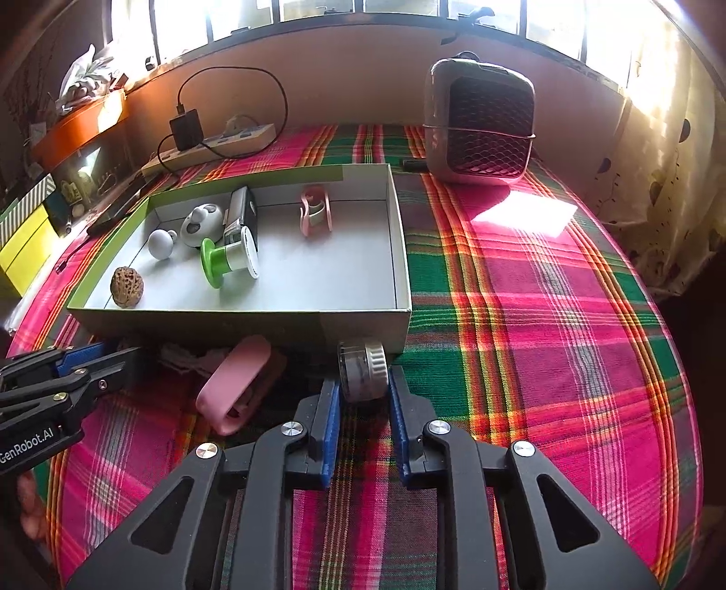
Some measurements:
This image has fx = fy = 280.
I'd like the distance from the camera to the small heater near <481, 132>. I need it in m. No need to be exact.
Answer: 0.20m.
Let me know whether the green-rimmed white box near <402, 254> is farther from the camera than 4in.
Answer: Yes.
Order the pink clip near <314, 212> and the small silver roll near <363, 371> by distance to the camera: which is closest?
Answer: The small silver roll.
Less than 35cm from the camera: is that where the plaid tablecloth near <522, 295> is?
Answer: Yes.
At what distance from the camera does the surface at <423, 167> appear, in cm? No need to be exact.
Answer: 27cm.
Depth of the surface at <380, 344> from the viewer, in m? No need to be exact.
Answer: 0.12m.
